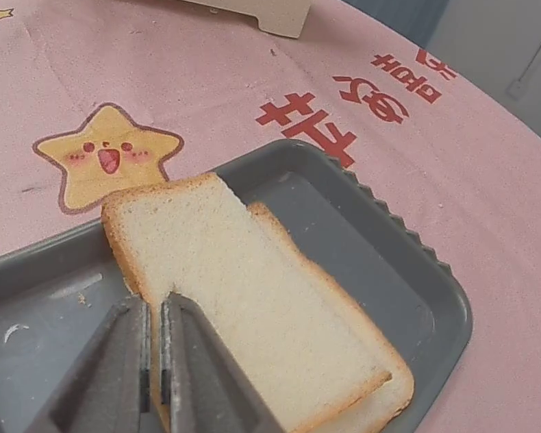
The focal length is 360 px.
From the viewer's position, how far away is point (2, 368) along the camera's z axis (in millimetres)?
80

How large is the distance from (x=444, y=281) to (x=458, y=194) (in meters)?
0.07

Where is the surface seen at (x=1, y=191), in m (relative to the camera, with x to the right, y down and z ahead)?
(-0.092, -0.004, 0.103)

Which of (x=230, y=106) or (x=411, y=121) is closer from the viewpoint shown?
(x=230, y=106)

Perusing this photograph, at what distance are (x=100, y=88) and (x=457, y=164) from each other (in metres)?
0.20

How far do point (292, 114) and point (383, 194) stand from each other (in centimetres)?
6.0

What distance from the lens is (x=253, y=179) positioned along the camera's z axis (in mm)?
146

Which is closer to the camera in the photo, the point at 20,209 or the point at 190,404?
the point at 190,404

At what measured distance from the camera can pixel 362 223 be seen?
153mm

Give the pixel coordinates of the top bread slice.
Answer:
(226, 295)

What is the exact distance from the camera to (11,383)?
0.260 feet

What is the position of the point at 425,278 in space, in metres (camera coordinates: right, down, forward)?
(0.060, 0.025, 0.144)

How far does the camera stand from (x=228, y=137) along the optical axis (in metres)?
0.16

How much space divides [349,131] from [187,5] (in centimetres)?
16.2

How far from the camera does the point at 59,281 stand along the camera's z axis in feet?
0.32

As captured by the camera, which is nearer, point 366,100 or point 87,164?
point 87,164

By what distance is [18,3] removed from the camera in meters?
0.18

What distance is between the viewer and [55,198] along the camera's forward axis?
110 mm
